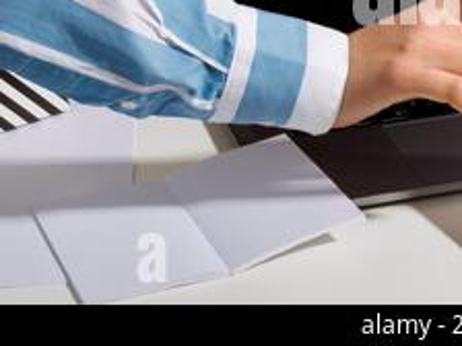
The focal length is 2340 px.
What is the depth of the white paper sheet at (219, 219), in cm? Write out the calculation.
Edges: (59, 265), (330, 178)
Physical size ~ 19.3 cm
Size in pixels = sqrt((330 - 59)**2 + (265 - 178)**2) = 285 px
Depth = focal length * physical size / size in pixels = 2340 * 19.3 / 285 = 158.5 cm
